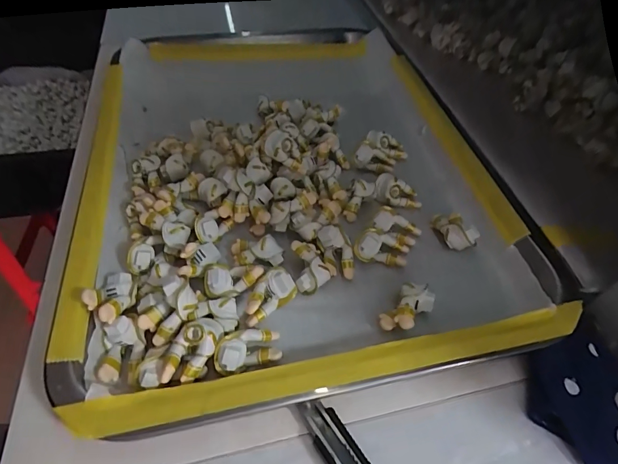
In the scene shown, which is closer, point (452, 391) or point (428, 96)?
point (452, 391)

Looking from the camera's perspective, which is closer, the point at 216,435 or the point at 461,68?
the point at 216,435

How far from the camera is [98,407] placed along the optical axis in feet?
0.495

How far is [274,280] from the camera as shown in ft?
0.636

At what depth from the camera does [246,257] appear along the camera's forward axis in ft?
0.687

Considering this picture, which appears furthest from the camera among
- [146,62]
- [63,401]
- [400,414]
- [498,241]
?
[146,62]

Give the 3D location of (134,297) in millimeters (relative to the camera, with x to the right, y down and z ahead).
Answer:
(-88, 33, 189)

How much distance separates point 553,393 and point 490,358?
0.113 feet

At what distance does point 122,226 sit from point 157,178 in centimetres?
4.1

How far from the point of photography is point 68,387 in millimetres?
157

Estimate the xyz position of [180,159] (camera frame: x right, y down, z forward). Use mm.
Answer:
(-84, -47, 245)

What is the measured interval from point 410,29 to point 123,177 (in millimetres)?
335

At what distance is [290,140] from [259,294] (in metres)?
0.102

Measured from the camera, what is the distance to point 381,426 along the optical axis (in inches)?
6.77

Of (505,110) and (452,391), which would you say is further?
(505,110)

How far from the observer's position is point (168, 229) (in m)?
0.203

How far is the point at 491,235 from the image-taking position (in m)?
0.230

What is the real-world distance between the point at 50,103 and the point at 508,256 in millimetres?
816

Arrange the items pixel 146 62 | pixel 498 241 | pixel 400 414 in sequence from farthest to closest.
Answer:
pixel 146 62, pixel 498 241, pixel 400 414

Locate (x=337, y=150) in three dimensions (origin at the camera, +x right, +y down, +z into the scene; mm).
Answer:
(20, -58, 269)

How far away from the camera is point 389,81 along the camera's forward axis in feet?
1.180

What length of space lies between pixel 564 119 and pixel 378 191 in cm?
17.1

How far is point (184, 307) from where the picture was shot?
17.3cm
